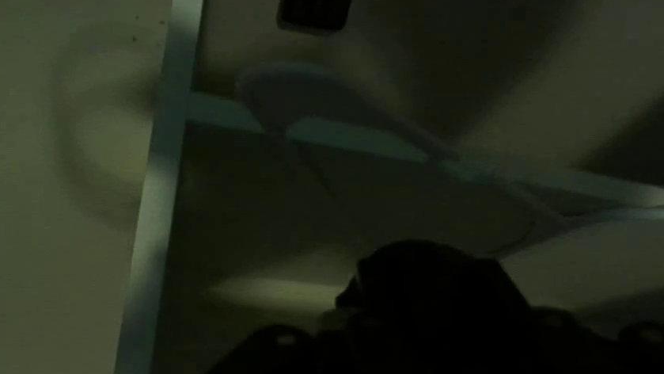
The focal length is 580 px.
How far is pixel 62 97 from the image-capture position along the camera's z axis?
1.970 feet

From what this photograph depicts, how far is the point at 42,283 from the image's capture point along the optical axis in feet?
1.861

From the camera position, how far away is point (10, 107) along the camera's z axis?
0.586 metres

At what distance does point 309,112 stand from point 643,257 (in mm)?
320

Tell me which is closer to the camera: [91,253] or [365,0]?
[365,0]

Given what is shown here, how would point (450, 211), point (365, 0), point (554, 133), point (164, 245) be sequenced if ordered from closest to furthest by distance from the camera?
point (164, 245) < point (450, 211) < point (365, 0) < point (554, 133)

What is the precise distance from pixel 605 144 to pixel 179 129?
0.576 meters

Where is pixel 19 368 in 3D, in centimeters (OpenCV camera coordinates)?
(-29.8, 17.3, 54.2)

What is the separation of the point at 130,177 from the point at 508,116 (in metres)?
0.407

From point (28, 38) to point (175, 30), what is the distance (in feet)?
1.322

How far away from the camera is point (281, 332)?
11.8cm

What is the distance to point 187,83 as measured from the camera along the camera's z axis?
253mm

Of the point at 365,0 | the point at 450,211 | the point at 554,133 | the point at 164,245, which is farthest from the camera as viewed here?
the point at 554,133

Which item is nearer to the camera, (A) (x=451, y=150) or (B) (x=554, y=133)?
(A) (x=451, y=150)

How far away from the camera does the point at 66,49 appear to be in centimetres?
59.0

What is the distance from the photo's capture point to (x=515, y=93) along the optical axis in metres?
0.583

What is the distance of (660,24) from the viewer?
1.545 ft

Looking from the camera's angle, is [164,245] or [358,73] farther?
[358,73]

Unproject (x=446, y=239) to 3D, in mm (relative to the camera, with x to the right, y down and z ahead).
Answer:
(79, 37, 400)

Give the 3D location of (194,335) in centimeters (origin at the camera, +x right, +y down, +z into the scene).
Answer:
(-13.6, 14.7, 56.4)

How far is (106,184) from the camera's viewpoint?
0.602m

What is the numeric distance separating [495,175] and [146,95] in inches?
17.60

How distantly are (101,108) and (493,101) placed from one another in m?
0.406
